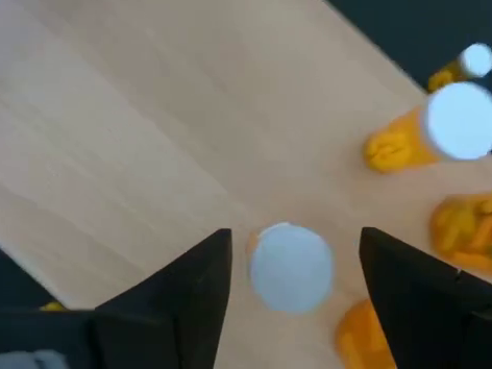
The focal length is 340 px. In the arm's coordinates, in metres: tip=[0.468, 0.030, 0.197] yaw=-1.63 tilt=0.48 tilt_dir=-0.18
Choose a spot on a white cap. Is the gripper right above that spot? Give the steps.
White cap: at (293, 259)
Going straight down, the gripper lands at: (295, 240)
Error right in the image ~ -0.002 m
Error up in the image ~ -0.005 m
Image right, in the arm's axes = (cos(yaw), sin(yaw)) = (cos(-1.63), sin(-1.63)) = (-0.059, -0.998)
Image up, in the arm's axes = (-sin(yaw), cos(yaw)) = (0.998, -0.059)
Move = error right * image right + error up * image up = -0.002 * (-0.059, -0.998) + (-0.005) * (0.998, -0.059) = (-0.005, 0.002) m
New position = tip + move = (0.468, 0.030) + (-0.005, 0.002) = (0.463, 0.032) m
Length of the move = sqrt((-0.005)**2 + 0.002**2) = 0.005 m
Lined up (within 0.02 m)? 0.005 < 0.02, so yes
